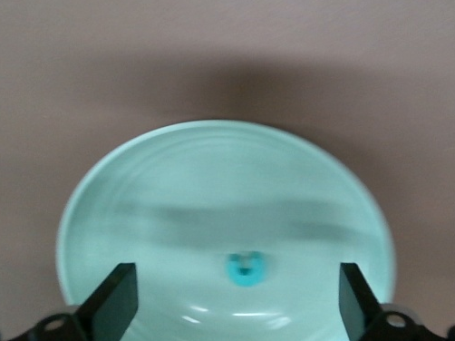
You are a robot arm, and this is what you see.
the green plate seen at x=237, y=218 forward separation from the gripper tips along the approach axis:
55 mm
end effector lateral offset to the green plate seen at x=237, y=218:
left: 5 mm
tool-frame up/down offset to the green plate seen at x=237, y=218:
up: 8 mm
